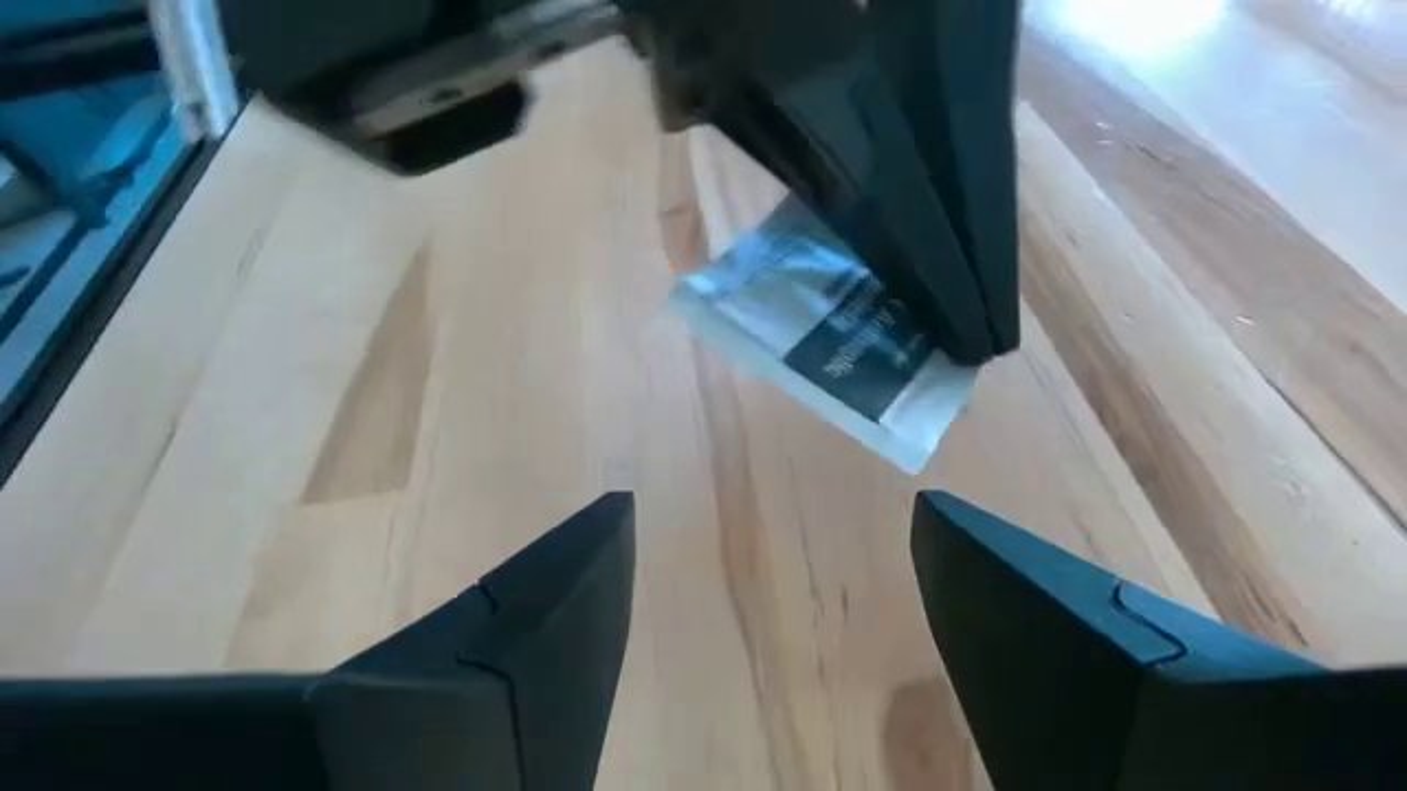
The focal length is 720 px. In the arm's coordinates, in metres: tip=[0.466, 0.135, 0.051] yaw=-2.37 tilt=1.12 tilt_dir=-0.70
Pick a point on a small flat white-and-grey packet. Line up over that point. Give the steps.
Small flat white-and-grey packet: pixel (832, 332)
Going straight down, the gripper lands at: (819, 662)
Error right in the picture ≈ 0.011 m
Error up in the picture ≈ 0.036 m
Picture right, in the arm's axes = (cos(yaw), sin(yaw)) = (cos(-2.37), sin(-2.37)) = (-0.717, -0.697)
Picture up, in the arm's axes = (-sin(yaw), cos(yaw)) = (0.697, -0.717)
Move = error right × picture right + error up × picture up = 0.011 × (-0.717, -0.697) + 0.036 × (0.697, -0.717) = (0.017, -0.033) m
Goal = tip + move = (0.466, 0.135) + (0.017, -0.033) = (0.483, 0.102) m
Distance to move = √(0.017² + (-0.033)²) = 0.037 m
Lined up already (within 0.02 m)? 0.037 ≥ 0.02, so no
